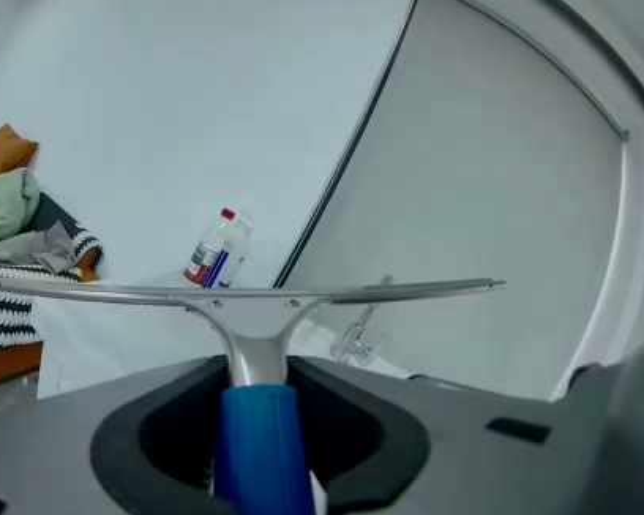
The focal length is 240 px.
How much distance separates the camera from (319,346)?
663 millimetres

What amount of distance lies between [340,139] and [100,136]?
3.158 ft

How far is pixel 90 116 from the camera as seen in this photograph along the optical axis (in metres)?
0.618

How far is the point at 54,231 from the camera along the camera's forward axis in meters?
0.524

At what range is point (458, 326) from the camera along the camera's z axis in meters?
0.937

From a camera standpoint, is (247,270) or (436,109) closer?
(247,270)

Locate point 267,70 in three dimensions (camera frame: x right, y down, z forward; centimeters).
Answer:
(-15.0, -63.6, 66.0)

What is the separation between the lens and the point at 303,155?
67.9cm

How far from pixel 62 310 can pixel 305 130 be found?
733 millimetres

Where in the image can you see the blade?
[256,296]

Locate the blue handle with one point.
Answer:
(262, 468)

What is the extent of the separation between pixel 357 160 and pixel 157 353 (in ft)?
2.840

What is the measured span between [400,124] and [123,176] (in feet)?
3.567

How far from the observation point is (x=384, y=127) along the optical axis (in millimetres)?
873

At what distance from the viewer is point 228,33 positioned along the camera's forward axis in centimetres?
64.3

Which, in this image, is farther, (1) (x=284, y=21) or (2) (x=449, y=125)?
(2) (x=449, y=125)

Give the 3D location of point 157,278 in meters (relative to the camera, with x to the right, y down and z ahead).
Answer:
(-0.364, 0.055, 0.449)

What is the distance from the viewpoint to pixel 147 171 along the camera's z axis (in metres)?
0.653
